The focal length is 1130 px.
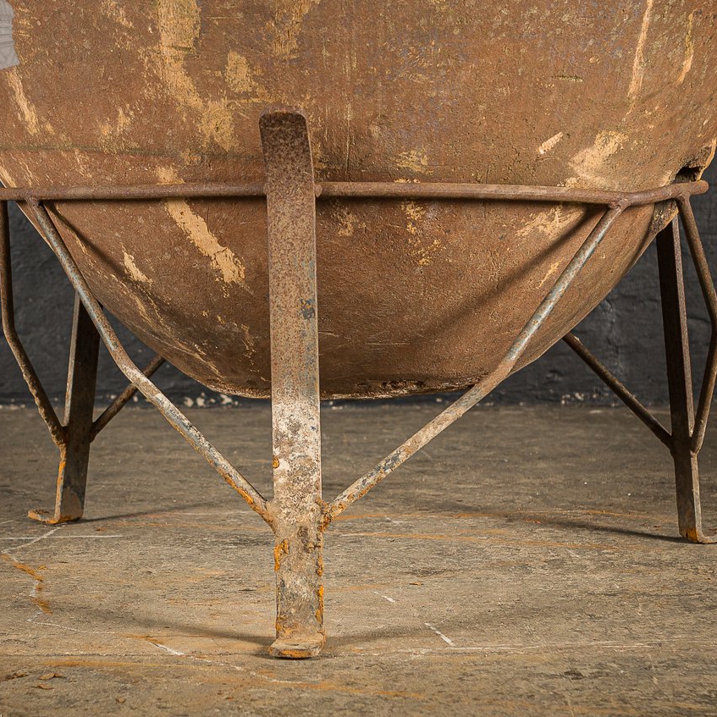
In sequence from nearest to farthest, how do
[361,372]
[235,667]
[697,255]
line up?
[235,667] → [361,372] → [697,255]

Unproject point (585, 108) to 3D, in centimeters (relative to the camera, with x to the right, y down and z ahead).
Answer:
(32, -36, 163)

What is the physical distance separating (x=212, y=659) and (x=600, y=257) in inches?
35.2

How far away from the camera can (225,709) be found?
1.38m

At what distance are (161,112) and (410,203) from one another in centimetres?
37

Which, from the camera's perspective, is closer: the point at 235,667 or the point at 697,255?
the point at 235,667

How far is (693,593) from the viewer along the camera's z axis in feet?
6.32

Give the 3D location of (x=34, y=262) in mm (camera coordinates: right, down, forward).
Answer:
(-1274, -376, 4453)

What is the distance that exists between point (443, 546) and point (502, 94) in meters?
1.02

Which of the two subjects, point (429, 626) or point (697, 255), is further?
point (697, 255)

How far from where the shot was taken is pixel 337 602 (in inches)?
74.0

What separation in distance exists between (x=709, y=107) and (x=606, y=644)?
863mm

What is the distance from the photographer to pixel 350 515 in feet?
8.52

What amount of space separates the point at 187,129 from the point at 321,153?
0.19 metres

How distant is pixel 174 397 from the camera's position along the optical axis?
4592 mm

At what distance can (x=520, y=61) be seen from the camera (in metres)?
1.55

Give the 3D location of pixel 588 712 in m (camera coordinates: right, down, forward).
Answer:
(0.28, 0.43, 1.37)

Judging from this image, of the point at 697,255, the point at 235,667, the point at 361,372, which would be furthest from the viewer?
the point at 697,255

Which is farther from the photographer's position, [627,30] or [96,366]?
[96,366]

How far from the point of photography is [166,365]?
451cm

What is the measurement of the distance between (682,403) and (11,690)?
4.91 feet

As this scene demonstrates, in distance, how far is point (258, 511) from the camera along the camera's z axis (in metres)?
1.63

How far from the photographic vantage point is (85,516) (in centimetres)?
257
